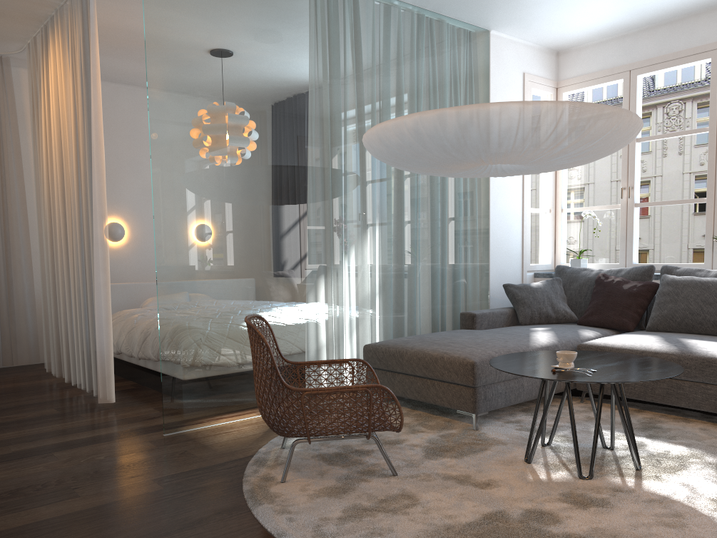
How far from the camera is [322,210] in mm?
4206

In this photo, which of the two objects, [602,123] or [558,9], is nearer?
[602,123]

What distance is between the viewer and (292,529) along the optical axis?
223cm

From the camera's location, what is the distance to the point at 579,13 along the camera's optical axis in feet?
16.2

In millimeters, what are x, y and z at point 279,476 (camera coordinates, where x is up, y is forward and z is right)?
(-932, 2771, -355)

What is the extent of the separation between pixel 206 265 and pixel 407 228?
1.64m

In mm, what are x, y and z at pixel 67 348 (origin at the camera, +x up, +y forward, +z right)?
(-614, 4837, -2243)

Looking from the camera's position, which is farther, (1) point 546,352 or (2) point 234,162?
(2) point 234,162

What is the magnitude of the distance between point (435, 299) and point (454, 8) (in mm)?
2151

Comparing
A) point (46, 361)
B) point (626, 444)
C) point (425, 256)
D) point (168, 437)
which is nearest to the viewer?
point (626, 444)

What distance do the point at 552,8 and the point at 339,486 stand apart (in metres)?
3.90

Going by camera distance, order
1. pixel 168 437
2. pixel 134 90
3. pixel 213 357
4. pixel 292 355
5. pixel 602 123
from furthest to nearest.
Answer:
pixel 134 90
pixel 292 355
pixel 213 357
pixel 168 437
pixel 602 123

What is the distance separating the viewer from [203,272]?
12.0 feet

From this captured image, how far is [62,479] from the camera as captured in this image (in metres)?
2.82

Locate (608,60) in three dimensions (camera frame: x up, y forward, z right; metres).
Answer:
(1.76, 5.49, 2.12)

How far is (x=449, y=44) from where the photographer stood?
496 centimetres

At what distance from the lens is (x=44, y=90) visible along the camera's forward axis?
501 centimetres

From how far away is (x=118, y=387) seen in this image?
4867 mm

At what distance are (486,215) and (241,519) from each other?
3581 mm

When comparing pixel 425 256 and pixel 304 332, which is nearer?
pixel 304 332

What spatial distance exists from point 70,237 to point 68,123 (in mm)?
805

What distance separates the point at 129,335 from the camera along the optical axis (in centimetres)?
481

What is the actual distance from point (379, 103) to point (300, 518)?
3053 mm
